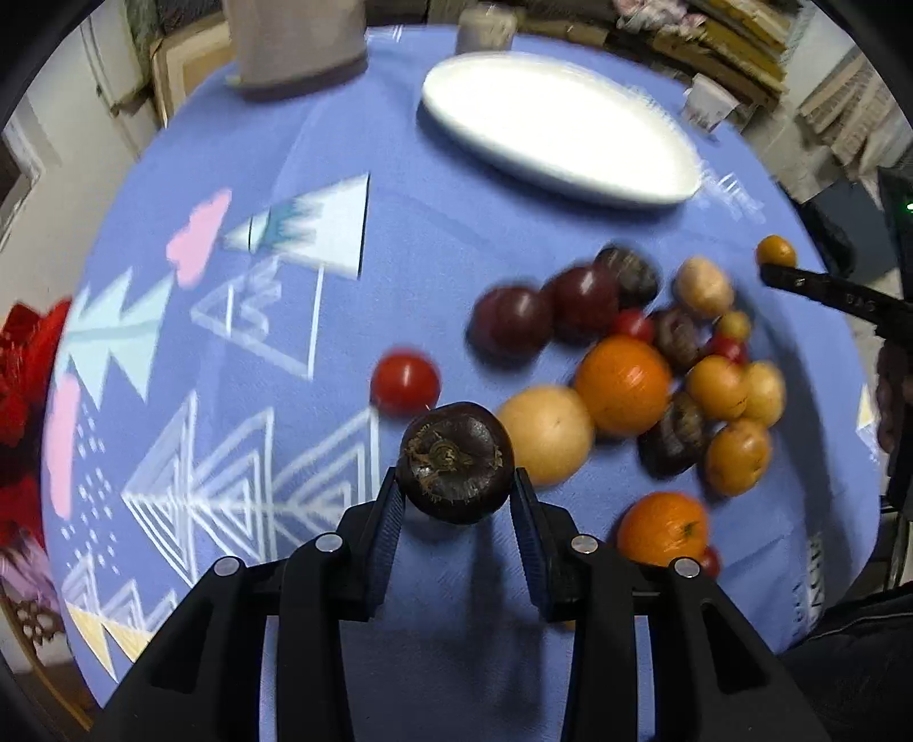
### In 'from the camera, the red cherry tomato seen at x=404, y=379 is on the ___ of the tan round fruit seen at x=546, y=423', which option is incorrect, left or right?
right

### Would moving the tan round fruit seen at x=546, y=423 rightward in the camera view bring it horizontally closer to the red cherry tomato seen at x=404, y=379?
no

